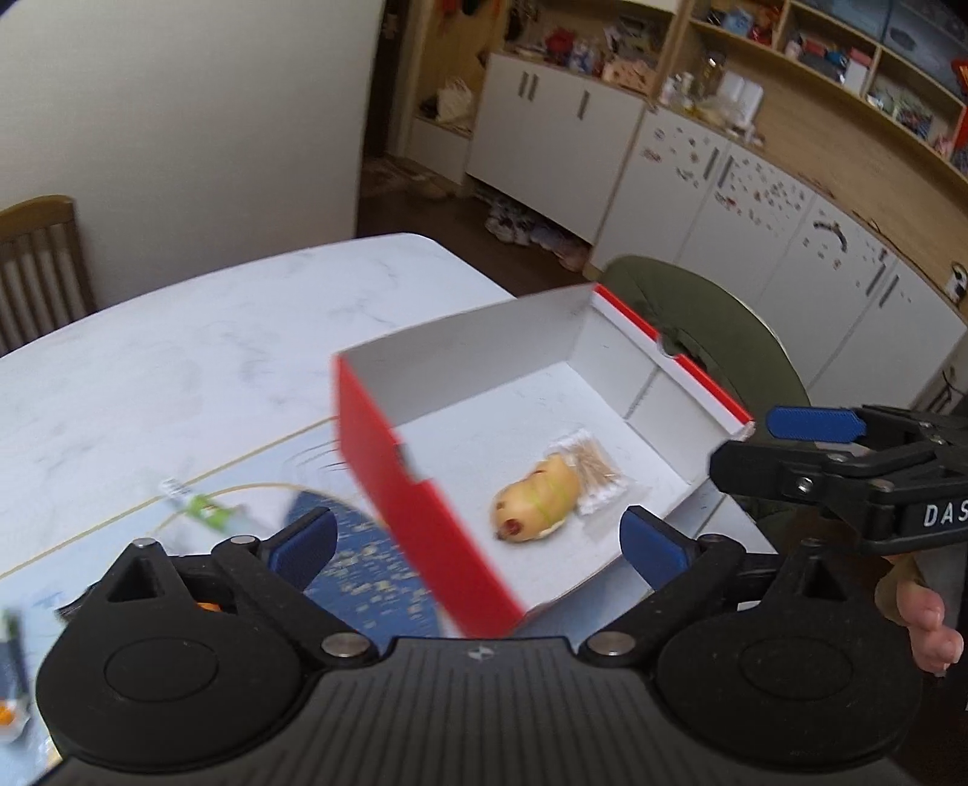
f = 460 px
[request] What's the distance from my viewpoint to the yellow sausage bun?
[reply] Estimated at 32.0 centimetres.
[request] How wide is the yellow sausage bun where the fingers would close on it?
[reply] Looks like 4.5 centimetres.
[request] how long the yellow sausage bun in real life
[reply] Roughly 7.5 centimetres.
